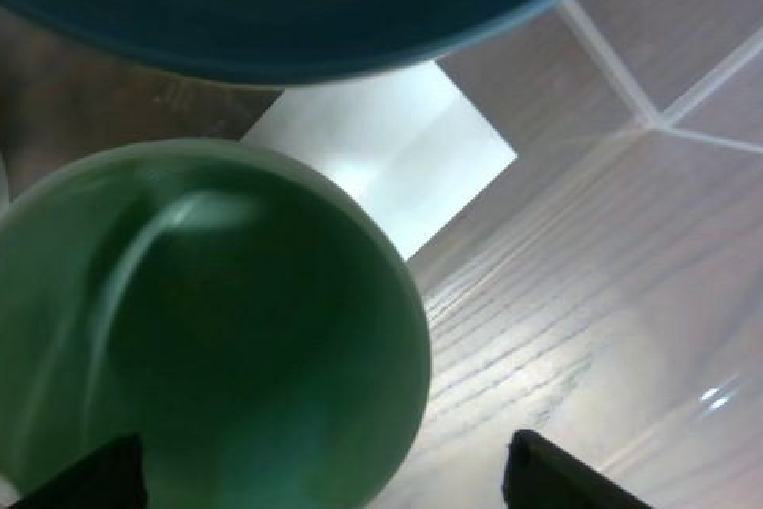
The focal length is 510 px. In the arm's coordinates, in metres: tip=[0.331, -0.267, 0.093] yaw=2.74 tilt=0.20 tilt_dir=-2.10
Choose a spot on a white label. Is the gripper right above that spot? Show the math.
White label: pixel (390, 128)
Going straight down, the gripper lands at: (304, 296)
Offset right in the image ≈ 0.029 m
Offset up in the image ≈ 0.061 m
Image right, in the arm's axes = (cos(yaw), sin(yaw)) = (cos(2.74), sin(2.74)) = (-0.920, 0.391)
Image up, in the arm's axes = (-sin(yaw), cos(yaw)) = (-0.391, -0.920)
Move = offset right · image right + offset up · image up = 0.029 · (-0.920, 0.391) + 0.061 · (-0.391, -0.920) = (-0.051, -0.045) m
New position = tip + move = (0.331, -0.267) + (-0.051, -0.045) = (0.280, -0.312) m
Distance to move = √((-0.051)² + (-0.045)²) = 0.068 m
Lined up (within 0.02 m)? 0.068 ≥ 0.02, so no
